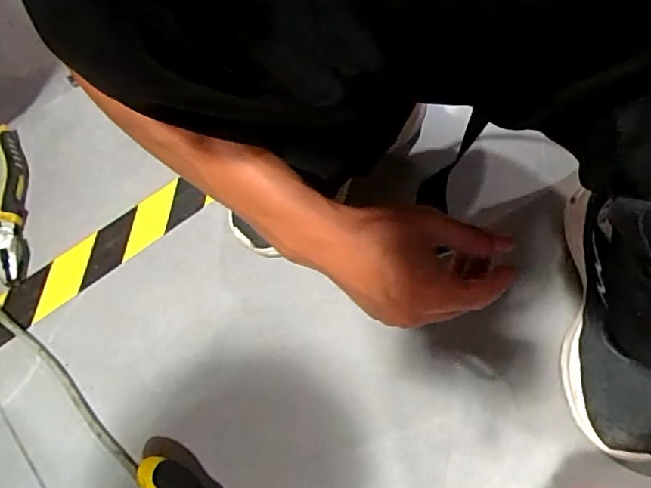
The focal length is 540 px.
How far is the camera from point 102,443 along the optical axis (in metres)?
0.457

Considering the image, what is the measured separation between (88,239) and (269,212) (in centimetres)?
30.0

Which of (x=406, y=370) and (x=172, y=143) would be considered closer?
(x=172, y=143)

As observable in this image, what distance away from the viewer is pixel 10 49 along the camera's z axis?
65.0 centimetres

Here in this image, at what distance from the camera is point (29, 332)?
19.57 inches

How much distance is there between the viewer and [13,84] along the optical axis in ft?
1.911

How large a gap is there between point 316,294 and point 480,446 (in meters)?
0.197

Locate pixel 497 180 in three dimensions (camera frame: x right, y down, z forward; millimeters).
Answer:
(183, -67, 574)

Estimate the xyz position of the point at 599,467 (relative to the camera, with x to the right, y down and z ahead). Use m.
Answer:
(0.229, 0.187, 0.450)

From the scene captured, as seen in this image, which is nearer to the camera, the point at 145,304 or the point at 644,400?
the point at 644,400

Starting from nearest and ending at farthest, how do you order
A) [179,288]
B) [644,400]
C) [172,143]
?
[172,143], [644,400], [179,288]

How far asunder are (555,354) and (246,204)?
0.328 meters

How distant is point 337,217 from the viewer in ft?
1.053

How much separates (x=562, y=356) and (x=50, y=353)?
1.526 feet

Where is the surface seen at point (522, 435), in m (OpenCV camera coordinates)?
(0.168, 0.164, 0.462)

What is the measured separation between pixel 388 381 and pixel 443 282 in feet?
0.613

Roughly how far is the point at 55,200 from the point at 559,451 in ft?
1.768

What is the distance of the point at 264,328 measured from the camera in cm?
51.4

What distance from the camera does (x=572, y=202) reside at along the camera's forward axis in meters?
0.536

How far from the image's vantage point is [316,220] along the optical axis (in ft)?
1.054

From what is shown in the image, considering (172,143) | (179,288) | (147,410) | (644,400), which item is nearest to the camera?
(172,143)

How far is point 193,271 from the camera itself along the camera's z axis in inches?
20.86

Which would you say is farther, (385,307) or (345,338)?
(345,338)
